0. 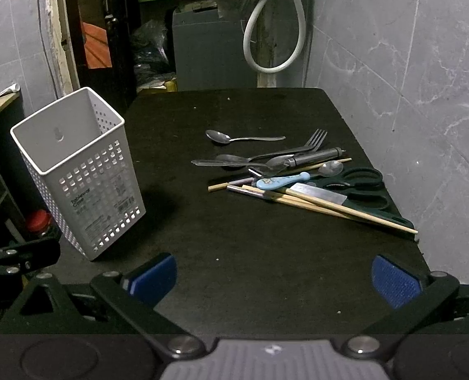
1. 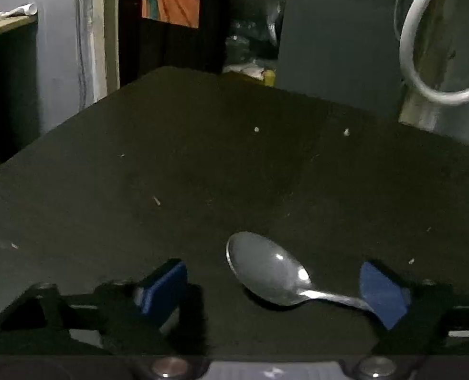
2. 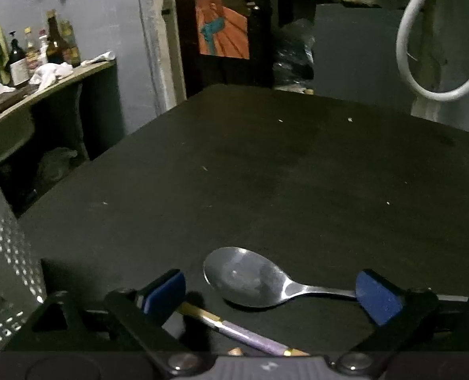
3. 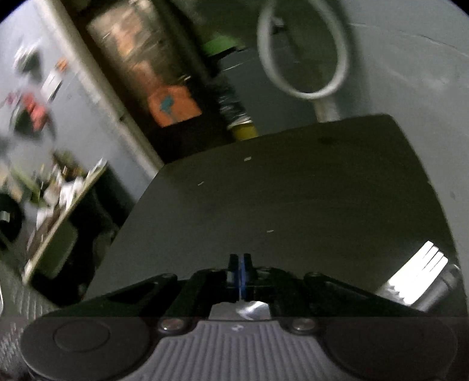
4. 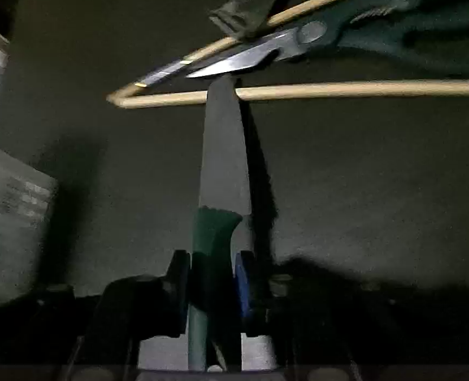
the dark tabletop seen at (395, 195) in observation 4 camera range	0.184 m
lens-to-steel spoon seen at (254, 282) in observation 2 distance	0.155 m
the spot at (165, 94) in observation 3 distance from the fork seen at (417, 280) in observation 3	1.762 m
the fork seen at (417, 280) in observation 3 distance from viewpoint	0.115 m
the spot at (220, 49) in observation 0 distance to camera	1.227 m
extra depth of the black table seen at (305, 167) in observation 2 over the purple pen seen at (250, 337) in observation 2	0.128 m
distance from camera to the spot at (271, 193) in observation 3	0.268 m
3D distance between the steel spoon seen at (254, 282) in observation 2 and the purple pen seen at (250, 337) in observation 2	0.033 m
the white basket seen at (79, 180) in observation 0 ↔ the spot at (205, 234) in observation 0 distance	0.167 m
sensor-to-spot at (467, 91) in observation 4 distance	0.177 m
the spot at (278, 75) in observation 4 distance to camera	0.242 m
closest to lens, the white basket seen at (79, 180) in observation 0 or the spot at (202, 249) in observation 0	the white basket seen at (79, 180) in observation 0
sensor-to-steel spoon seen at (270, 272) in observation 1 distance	0.171 m
